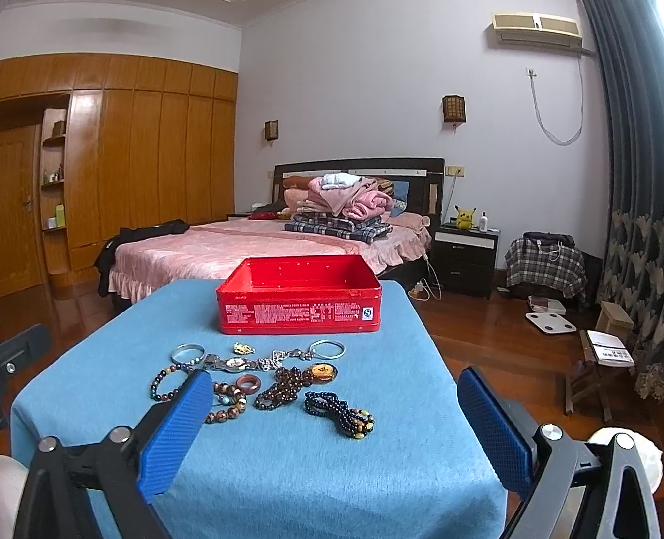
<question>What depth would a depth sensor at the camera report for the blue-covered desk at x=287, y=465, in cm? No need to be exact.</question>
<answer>21 cm</answer>
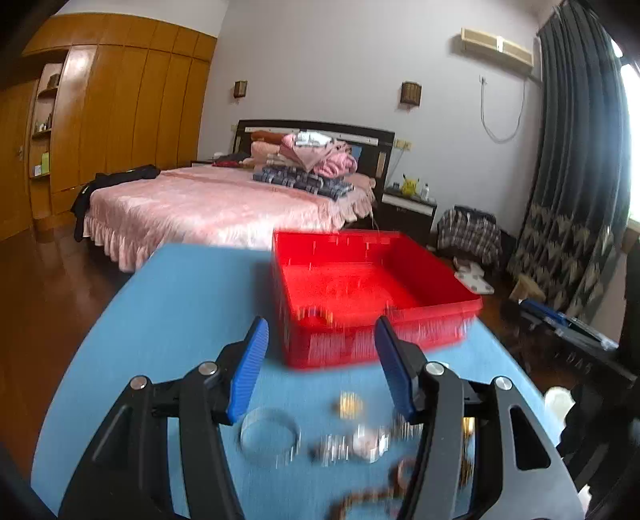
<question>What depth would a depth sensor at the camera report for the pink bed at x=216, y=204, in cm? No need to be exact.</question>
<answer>88 cm</answer>
